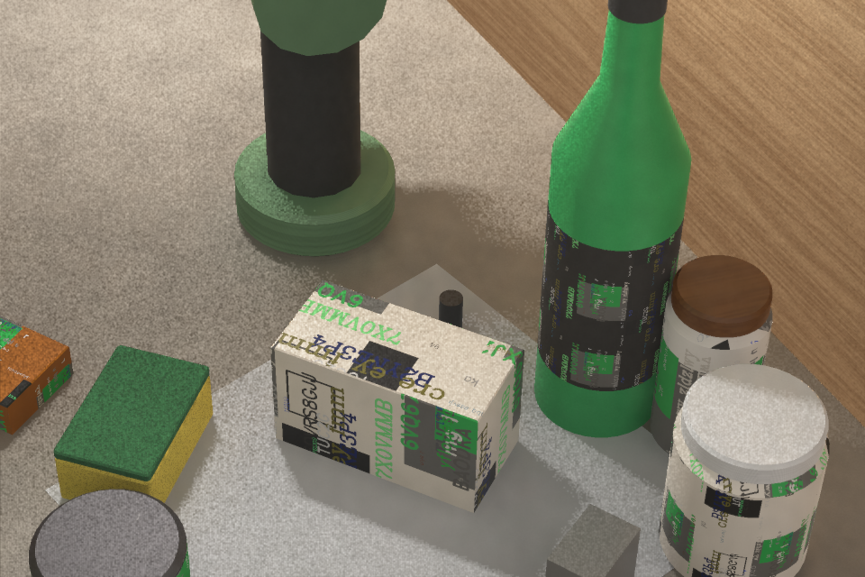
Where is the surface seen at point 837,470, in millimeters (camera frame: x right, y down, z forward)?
(238, 107, 1157)

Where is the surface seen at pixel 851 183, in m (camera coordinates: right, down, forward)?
(0.304, -0.076, 1.426)

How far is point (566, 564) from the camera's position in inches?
41.29

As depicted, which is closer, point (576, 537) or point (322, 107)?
point (576, 537)

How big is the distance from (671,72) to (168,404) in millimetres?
627

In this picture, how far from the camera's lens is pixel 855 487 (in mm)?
1148

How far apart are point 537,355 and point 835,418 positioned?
185 mm

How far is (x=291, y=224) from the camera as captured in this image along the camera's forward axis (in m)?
1.263

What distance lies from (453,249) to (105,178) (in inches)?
9.67

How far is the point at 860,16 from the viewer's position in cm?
135.1

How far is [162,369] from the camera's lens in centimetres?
115.1

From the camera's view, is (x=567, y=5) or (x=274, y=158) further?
(x=567, y=5)

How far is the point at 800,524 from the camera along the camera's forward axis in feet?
3.459

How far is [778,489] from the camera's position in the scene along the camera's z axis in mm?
1026

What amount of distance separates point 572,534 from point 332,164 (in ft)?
1.049

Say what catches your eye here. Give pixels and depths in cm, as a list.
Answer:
- bottle [612, 235]: 106.3 cm
- cap [450, 307]: 121.7 cm

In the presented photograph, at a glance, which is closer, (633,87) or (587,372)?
(633,87)

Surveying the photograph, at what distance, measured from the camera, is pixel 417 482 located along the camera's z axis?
1.133 meters
